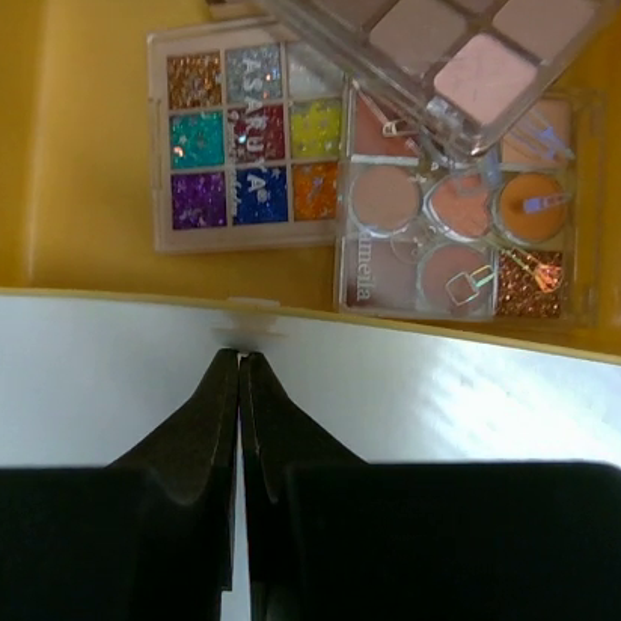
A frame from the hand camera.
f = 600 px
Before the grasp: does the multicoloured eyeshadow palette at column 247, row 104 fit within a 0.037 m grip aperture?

no

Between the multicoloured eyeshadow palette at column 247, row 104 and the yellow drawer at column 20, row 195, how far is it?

approx. 0.083 m

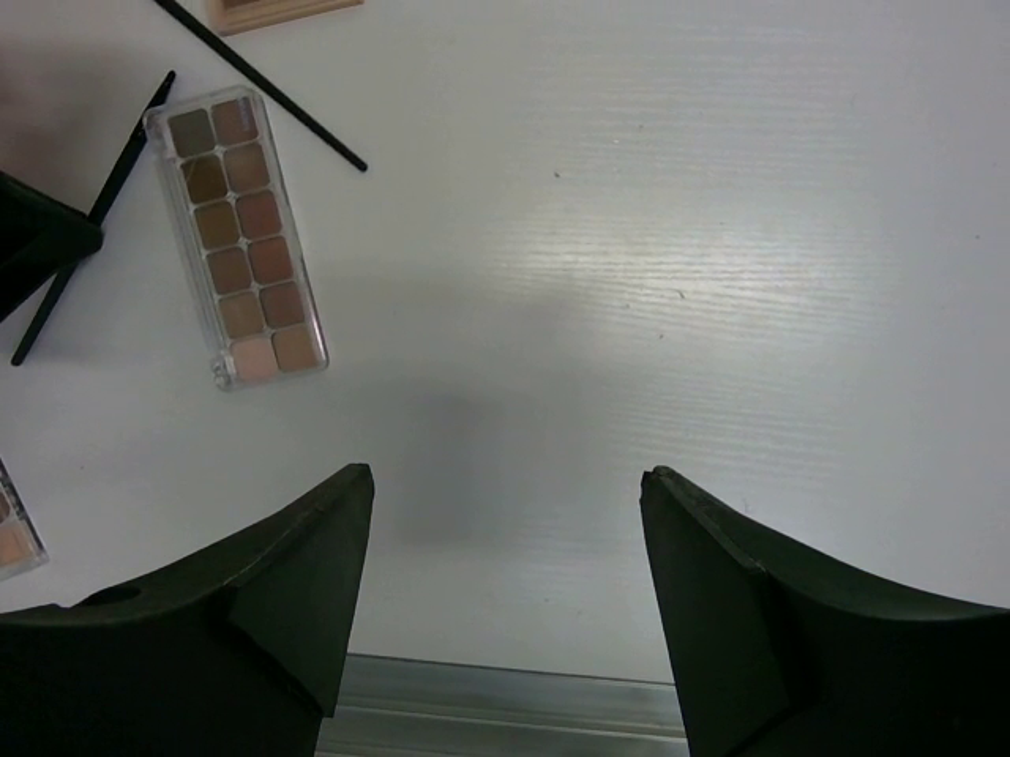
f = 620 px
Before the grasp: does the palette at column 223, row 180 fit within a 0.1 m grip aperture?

yes

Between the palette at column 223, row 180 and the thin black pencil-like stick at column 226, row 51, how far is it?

approx. 0.056 m

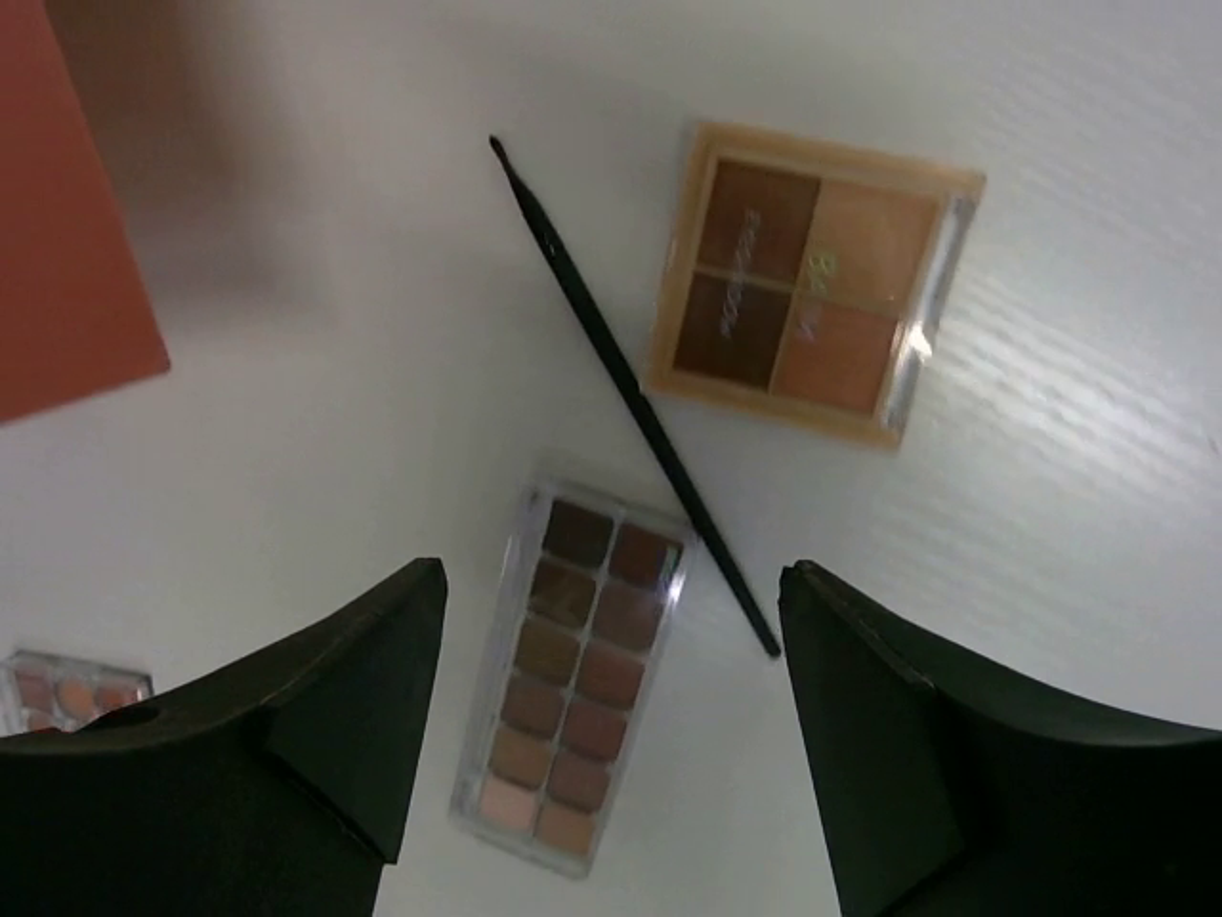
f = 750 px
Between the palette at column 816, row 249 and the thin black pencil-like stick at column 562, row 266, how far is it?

approx. 0.066 m

